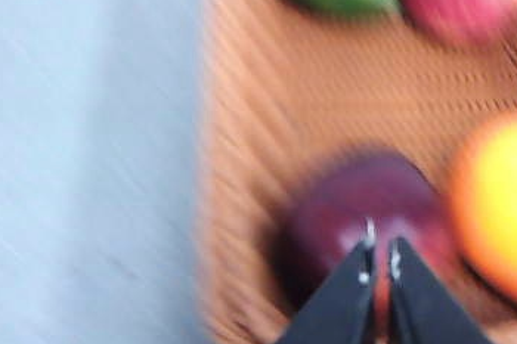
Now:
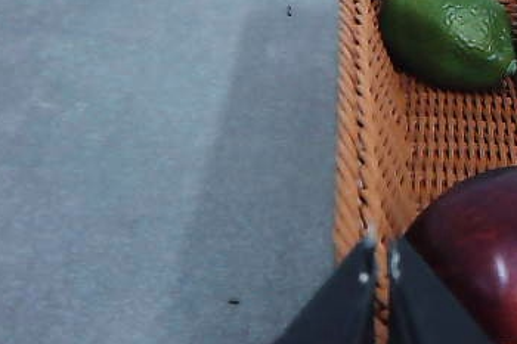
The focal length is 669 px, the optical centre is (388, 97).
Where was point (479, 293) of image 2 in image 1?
hidden
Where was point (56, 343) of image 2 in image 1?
out of view
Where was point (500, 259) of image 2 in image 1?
hidden
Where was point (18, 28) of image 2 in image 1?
out of view
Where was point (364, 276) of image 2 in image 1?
on the gripper
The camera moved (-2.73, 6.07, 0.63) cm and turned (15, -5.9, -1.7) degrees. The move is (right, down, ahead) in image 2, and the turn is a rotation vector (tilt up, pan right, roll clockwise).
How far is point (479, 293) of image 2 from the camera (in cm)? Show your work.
Same point in image 1: hidden, so can't triangulate
Depth ≈ 19.7 cm
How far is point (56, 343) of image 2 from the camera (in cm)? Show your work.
Same point in image 1: out of view, so can't triangulate
Depth ≈ 23.5 cm
